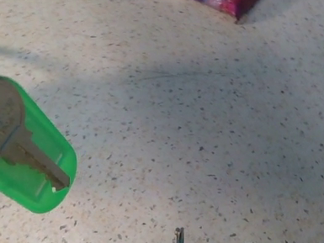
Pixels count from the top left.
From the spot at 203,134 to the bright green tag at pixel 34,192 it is 20 cm.
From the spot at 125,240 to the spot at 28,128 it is 18 cm.
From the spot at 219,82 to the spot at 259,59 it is 4 cm.
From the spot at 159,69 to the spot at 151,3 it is 10 cm.
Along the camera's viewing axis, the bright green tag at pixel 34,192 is 8 cm out.
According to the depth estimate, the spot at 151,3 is 38 cm from the camera.
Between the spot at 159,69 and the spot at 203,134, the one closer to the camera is the spot at 203,134.
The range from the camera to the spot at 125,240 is 24 cm.
